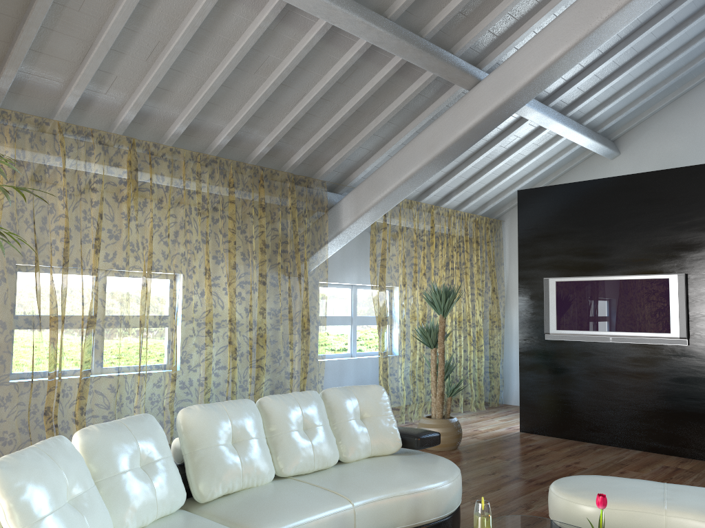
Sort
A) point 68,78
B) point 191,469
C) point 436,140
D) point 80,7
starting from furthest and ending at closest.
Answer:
point 436,140, point 68,78, point 80,7, point 191,469

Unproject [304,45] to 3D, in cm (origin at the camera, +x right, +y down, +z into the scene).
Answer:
(-35, -161, 449)

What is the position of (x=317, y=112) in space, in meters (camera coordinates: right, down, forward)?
(-0.31, -1.33, 5.34)

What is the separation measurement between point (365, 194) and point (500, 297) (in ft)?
34.4

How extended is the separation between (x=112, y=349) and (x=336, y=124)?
226 inches

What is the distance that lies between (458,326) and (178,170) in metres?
12.2

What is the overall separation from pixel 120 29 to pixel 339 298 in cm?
447

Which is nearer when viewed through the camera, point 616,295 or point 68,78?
point 68,78

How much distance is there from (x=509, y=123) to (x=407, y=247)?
7.20 m

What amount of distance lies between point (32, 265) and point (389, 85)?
661 cm

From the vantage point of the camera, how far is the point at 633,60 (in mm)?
6203

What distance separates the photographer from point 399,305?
12.1m

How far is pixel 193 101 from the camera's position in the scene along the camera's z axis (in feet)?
15.4

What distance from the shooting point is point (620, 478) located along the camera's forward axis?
3.35m

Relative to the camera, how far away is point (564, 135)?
21.8 feet

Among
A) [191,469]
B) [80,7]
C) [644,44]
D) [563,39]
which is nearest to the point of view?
[191,469]

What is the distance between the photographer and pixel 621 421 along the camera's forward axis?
18.9 ft

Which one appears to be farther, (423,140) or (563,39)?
(423,140)

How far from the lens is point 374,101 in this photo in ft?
17.9

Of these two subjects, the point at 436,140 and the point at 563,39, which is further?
the point at 436,140

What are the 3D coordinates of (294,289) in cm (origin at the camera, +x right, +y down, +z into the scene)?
(-104, 45, 1096)

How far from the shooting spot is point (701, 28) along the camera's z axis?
6097 mm

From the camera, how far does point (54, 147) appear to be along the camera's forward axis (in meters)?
9.31
